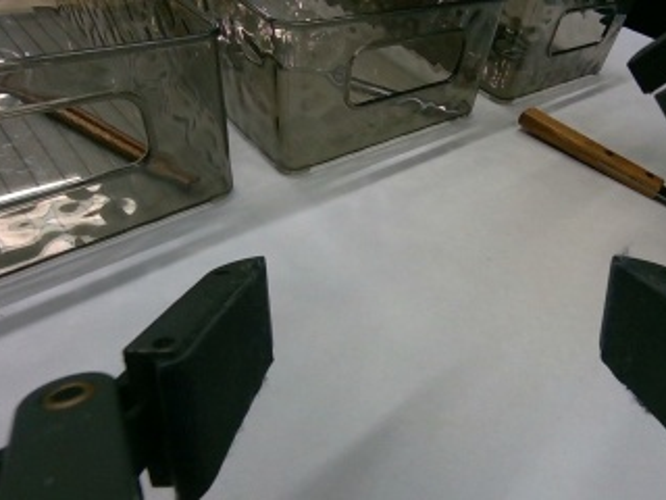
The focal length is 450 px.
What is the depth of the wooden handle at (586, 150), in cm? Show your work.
Physical size ≈ 9.6 cm
Opposite edges: (521, 115), (658, 190)
Size in pixels = √((658 − 521)² + (190 − 115)²) = 156 px
Distance from the camera = focal length × physical size / size in pixels = 450 × 9.6 / 156 = 27.7 cm
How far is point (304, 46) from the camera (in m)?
0.190
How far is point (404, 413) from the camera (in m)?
0.151
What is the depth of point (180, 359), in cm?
6.3
